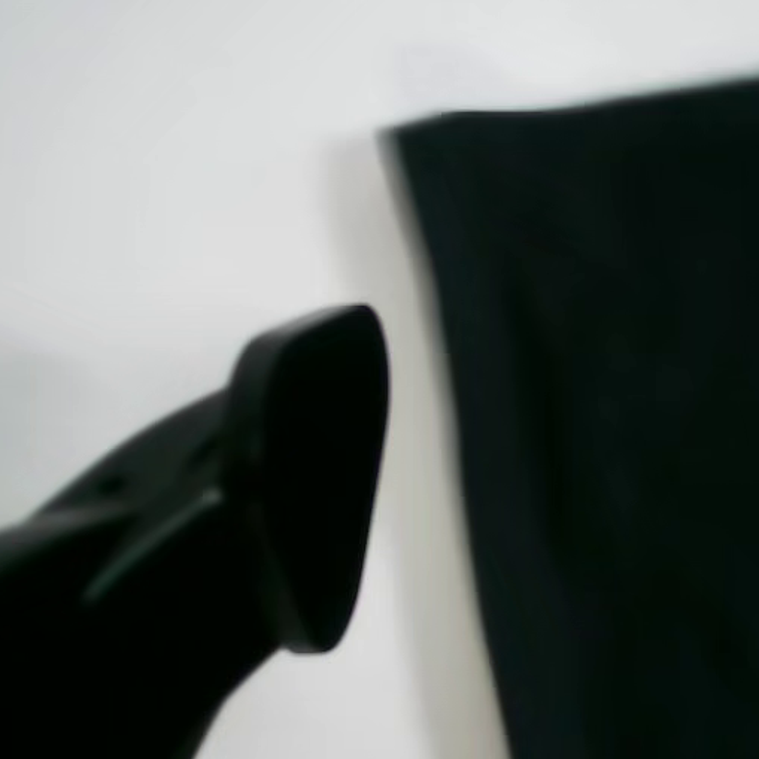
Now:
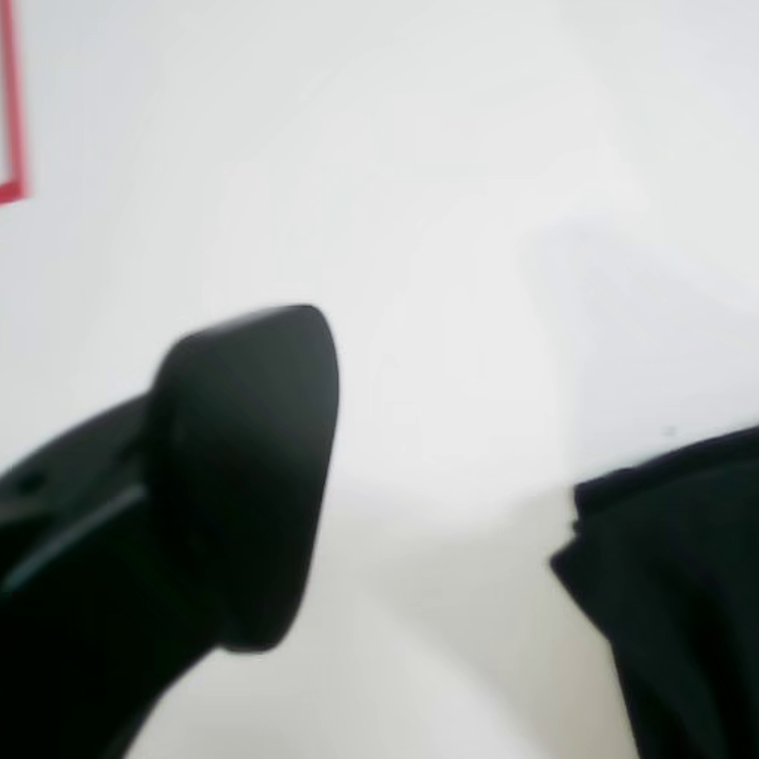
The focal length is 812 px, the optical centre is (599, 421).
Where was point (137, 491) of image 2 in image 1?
on the gripper
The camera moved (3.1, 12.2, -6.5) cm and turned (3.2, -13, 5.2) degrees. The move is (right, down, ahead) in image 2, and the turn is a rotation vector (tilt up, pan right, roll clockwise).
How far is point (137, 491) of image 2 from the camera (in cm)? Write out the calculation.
Same point in image 1: it moves with the camera, so can't triangulate
Depth by eye ≈ 7.3 cm
